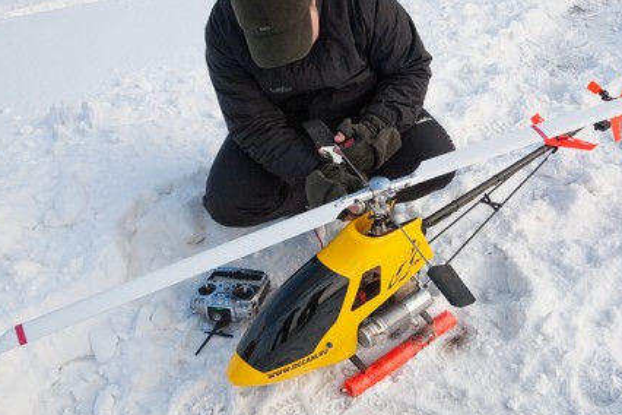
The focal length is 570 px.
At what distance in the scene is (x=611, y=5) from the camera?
523cm

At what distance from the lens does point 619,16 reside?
5.02 metres

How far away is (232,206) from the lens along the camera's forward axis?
3178 mm

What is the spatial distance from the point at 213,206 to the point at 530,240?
1.73 m

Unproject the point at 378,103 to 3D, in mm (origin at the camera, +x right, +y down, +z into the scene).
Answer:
(352, -542, 2992)

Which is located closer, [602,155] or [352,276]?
[352,276]

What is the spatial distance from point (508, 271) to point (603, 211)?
724 mm

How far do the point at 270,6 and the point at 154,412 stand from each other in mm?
1845

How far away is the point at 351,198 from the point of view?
2.12 meters

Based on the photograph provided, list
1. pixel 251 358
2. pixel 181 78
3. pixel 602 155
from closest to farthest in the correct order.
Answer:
pixel 251 358 → pixel 602 155 → pixel 181 78

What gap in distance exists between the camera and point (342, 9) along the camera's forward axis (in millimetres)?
2857

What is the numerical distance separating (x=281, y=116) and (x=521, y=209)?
1.44 m

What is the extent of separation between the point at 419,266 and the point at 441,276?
1.31ft

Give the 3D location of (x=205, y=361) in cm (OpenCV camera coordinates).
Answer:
(-52, 75, 278)

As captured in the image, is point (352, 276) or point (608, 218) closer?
point (352, 276)

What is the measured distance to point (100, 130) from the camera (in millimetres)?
4029

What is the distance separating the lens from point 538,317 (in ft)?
8.71

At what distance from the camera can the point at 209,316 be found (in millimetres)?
2879

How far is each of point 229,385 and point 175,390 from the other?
26cm

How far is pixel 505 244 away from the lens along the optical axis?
304 centimetres

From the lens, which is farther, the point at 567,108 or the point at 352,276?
the point at 567,108

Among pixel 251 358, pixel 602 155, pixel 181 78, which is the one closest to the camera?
pixel 251 358

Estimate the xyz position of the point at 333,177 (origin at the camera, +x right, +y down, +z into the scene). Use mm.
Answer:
(98, -130, 2495)
